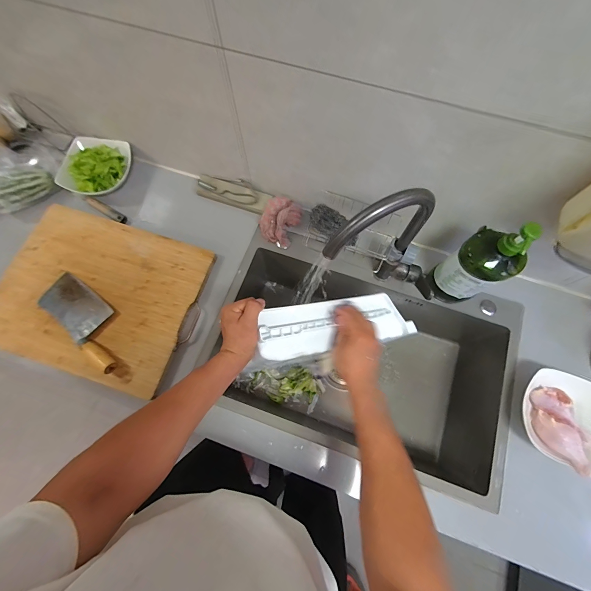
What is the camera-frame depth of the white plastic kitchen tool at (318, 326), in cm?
56.4
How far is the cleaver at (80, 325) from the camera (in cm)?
66.1
